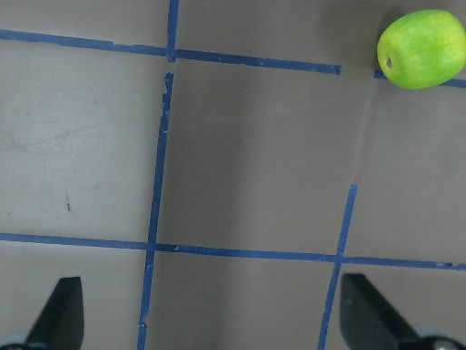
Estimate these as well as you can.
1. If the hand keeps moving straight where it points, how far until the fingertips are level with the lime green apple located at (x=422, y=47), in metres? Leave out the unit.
0.274
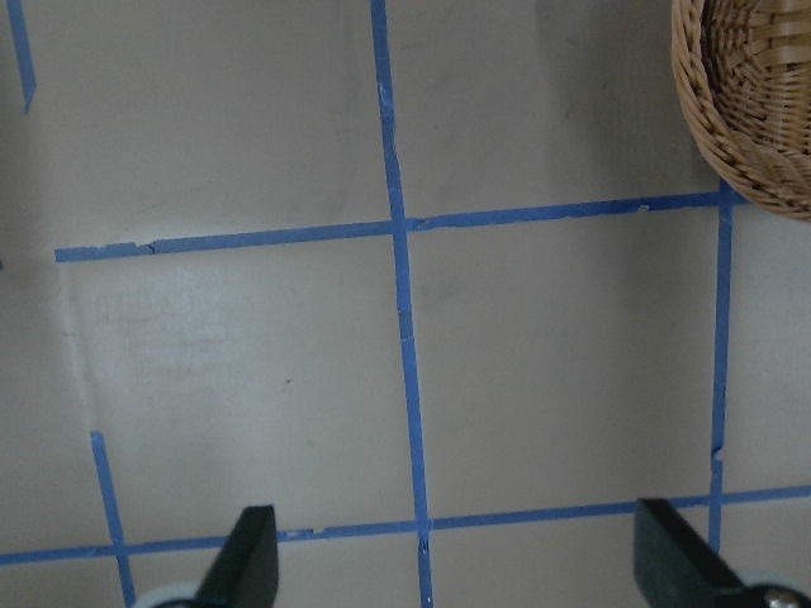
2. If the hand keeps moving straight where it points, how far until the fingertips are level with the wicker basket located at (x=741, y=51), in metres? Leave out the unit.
0.253
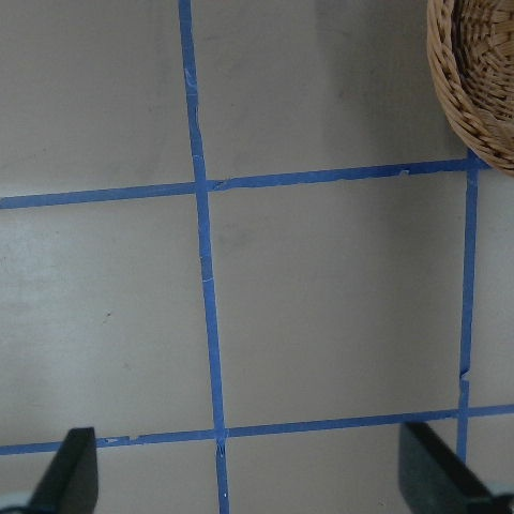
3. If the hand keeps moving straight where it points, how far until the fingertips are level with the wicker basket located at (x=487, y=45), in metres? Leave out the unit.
0.261
